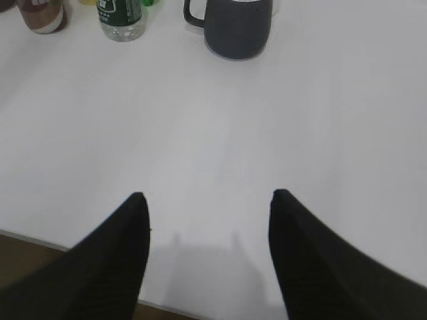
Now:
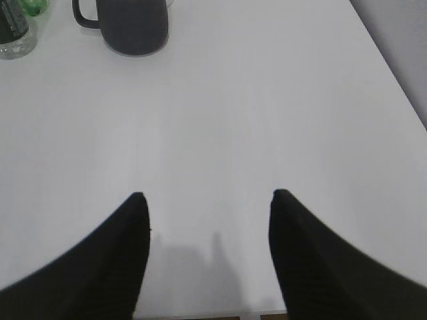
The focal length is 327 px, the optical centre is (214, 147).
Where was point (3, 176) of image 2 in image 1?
[92, 145]
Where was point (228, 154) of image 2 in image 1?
[302, 175]
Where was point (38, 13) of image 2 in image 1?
[151, 3]
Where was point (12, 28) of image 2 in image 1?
[128, 14]
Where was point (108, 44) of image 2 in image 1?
[207, 43]
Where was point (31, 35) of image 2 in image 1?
[142, 23]
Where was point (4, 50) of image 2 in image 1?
[116, 32]
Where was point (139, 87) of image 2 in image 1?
[228, 89]
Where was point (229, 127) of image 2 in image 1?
[309, 147]
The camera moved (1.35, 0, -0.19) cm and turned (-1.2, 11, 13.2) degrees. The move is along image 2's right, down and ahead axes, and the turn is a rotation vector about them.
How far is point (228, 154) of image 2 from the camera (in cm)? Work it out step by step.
In image 1: (302, 175)
Lens distortion: small
Corrected for the turn = (302, 175) rotated by (1.2, -11, -13.2) degrees = (241, 154)
Parallax in x = 241 − 228 = 13 px
Pixels from centre = 241 − 214 = 27 px
Depth = (focal length × move right − pixels from centre × move ahead) ÷ parallax = (327 × 1.35 − 27 × (-0.19)) ÷ 13 = (441.45 − (-5.13)) ÷ 13 = 446.58 ÷ 13 = 34.4 cm
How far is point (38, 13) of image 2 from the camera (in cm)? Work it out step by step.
In image 1: (151, 3)
Lens distortion: small
Corrected for the turn = (151, 3) rotated by (1.2, -11, -13.2) degrees = (47, 12)
Parallax in x = 47 − 38 = 9 px, too small to triangulate
Depth ≈ 46.9 cm
